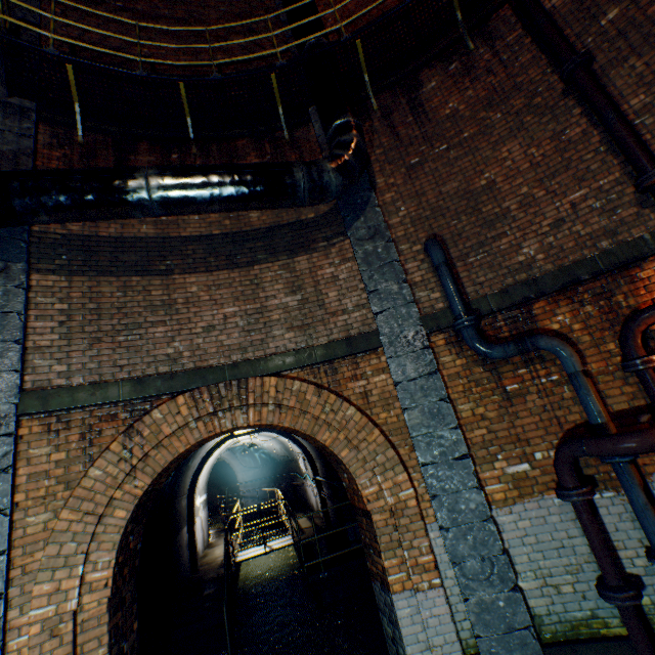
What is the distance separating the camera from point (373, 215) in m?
5.71

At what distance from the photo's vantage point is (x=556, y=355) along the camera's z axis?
14.0 feet

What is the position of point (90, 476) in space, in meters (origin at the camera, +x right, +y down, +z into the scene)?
(-2.84, 1.79, 3.93)

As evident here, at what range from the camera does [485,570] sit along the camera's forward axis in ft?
13.2

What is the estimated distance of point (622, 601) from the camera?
340 centimetres

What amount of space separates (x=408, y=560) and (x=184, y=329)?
453cm

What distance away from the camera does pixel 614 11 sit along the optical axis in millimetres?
4629

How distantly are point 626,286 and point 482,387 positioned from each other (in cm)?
221

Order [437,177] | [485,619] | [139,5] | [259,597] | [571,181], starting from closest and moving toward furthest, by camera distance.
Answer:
[485,619] → [571,181] → [437,177] → [139,5] → [259,597]

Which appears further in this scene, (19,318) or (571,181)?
(571,181)

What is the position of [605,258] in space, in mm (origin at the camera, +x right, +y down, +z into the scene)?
(3672, -913, 4328)

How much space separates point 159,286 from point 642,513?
22.8ft

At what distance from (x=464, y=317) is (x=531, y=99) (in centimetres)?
378

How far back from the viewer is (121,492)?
4102 millimetres

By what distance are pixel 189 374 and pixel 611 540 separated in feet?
19.0

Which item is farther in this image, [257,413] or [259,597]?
[259,597]

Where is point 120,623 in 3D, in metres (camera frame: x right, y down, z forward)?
(-2.46, 3.51, 3.88)

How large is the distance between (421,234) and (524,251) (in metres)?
1.58

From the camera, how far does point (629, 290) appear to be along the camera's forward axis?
4.23m

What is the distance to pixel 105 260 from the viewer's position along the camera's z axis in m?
5.15

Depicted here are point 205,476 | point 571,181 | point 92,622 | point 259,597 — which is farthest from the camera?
point 205,476

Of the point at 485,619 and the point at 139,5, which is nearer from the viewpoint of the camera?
the point at 485,619

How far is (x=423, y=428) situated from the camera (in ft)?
15.1
